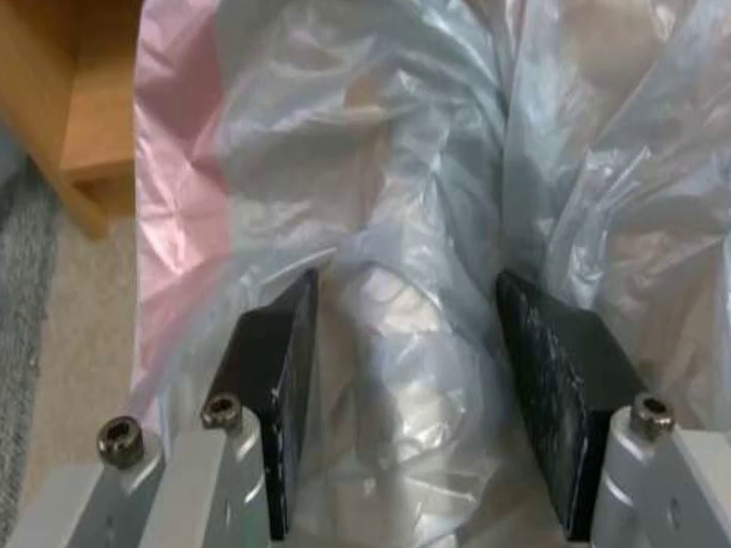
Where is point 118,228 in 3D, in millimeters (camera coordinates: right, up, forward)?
(-211, 29, 425)

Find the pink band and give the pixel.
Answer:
(181,136)

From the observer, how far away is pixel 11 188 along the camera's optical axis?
0.445 meters

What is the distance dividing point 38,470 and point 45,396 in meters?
0.043

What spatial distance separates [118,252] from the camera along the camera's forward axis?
0.416m

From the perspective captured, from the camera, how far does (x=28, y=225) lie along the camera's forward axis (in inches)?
17.01

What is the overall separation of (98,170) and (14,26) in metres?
0.085

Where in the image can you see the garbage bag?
(404, 136)

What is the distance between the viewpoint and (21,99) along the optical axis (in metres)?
0.336

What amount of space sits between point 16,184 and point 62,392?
0.171 m

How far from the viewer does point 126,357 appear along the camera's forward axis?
0.381 m

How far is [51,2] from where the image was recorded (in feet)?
1.253

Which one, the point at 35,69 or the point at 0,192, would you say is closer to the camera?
the point at 35,69

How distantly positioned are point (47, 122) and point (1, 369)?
0.150 meters

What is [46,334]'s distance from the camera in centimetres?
39.1

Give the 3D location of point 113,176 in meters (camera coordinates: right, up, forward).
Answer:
(-0.199, 0.058, 0.392)

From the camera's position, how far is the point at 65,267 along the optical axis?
0.415 meters
